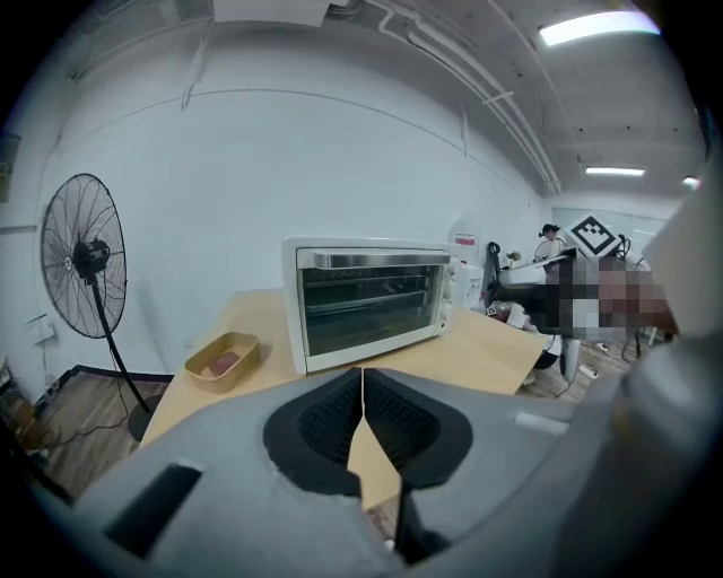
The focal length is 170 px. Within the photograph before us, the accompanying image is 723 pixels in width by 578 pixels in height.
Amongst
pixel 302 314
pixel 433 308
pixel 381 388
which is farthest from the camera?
pixel 433 308

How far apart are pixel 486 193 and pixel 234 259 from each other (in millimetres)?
2716

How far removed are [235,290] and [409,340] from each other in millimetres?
1036

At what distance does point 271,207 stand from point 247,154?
386mm

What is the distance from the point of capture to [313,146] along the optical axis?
91.2 cm

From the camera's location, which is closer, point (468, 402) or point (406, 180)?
point (468, 402)

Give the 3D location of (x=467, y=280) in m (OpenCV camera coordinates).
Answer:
(0.995, -0.059, 1.457)

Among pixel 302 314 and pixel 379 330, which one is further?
pixel 379 330

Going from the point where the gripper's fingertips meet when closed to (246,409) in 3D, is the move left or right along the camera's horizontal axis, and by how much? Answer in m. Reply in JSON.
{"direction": "left", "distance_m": 0.058}

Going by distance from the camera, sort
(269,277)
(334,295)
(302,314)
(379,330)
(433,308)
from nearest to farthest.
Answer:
(302,314)
(334,295)
(379,330)
(433,308)
(269,277)

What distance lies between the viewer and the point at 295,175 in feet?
3.011

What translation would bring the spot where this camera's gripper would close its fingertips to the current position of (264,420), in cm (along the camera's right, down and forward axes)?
(-4.7, 0.0, -5.8)

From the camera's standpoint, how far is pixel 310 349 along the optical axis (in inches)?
11.93

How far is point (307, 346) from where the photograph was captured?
0.974ft

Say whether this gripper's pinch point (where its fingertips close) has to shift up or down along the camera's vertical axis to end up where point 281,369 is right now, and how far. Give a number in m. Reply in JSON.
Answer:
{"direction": "down", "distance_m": 0.130}

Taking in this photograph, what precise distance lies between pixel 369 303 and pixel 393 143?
4.730 ft

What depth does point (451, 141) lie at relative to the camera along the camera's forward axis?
136.7cm

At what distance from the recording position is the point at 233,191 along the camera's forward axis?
2.586ft

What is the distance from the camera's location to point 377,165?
1120mm

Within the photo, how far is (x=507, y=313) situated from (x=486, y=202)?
58.58 inches

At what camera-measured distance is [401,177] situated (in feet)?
4.009

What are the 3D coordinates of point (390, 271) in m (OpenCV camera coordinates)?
(0.063, -0.033, 0.366)

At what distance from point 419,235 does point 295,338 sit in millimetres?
1399

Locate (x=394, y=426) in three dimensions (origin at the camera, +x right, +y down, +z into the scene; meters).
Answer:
(0.017, 0.073, 0.074)

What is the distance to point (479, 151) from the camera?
158.0 centimetres

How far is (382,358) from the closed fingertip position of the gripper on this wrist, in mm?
306

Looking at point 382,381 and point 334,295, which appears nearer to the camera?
point 382,381
